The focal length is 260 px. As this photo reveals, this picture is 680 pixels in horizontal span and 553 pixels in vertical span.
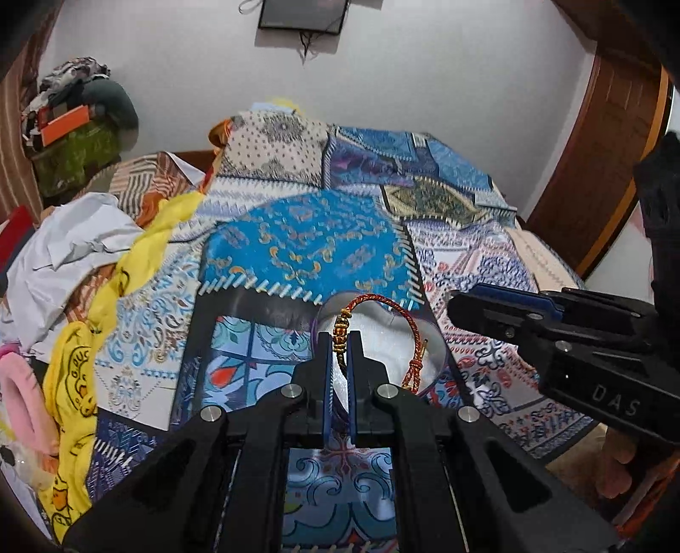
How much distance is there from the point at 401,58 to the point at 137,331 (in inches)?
60.87

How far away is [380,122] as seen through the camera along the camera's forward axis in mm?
1299

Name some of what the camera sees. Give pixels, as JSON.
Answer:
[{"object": "cord bracelet", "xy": [382, 336]}]

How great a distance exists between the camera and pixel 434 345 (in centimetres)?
18.3

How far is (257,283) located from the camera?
213mm

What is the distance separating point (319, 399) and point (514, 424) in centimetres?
14.8

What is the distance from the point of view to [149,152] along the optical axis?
3.693 ft

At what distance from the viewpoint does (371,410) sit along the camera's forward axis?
0.073 metres

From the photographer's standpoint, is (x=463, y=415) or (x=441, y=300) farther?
(x=441, y=300)

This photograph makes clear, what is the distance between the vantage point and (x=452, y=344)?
208 mm

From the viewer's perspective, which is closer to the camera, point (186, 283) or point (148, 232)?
point (186, 283)

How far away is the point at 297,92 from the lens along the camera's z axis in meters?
1.110

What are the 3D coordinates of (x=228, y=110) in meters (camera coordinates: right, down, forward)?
(-0.600, -0.873, 1.101)

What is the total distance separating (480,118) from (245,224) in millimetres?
1723

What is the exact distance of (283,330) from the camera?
0.656 ft

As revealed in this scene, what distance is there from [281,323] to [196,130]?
4.791 feet

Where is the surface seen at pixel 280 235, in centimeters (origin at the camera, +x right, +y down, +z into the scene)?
(-6.2, -4.0, 26.1)

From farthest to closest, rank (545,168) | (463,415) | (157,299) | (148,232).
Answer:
(545,168) → (148,232) → (157,299) → (463,415)
